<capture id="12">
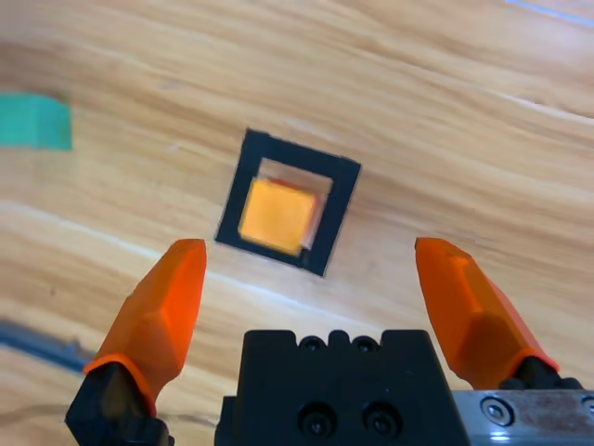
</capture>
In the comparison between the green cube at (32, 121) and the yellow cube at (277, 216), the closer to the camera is the yellow cube.
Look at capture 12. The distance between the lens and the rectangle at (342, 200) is 0.309m.
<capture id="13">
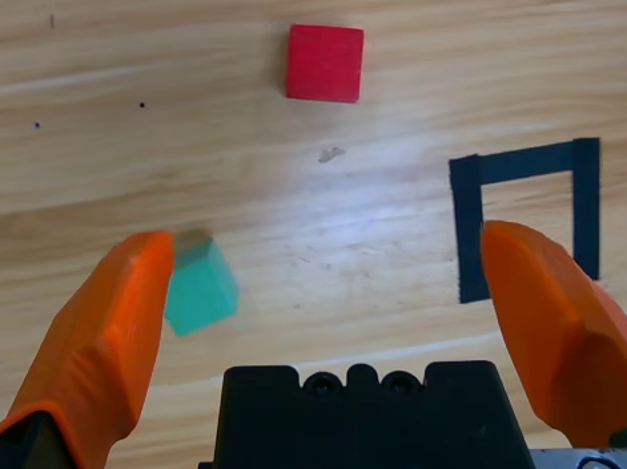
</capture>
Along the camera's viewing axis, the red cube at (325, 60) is 0.282m out.
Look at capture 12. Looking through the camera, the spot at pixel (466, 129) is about 0.294m away.
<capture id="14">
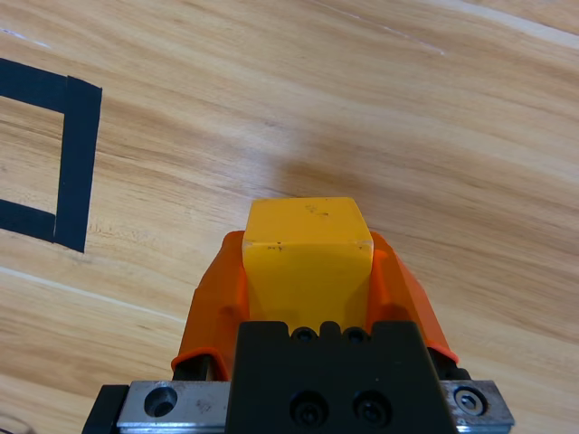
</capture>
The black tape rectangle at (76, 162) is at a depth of 0.205m.
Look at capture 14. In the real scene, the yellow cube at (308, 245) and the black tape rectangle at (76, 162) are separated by 0.163m, point to point.
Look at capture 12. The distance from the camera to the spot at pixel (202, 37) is 0.306m.
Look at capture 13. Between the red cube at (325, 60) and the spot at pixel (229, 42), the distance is 0.069m.
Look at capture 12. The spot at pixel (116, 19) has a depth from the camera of 0.311m.
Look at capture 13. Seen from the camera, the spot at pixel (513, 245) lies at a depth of 0.126m.
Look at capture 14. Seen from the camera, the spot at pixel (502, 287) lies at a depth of 0.212m.
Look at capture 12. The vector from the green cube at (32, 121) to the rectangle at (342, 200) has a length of 0.255m.
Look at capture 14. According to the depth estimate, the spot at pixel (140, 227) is 0.215m from the camera.
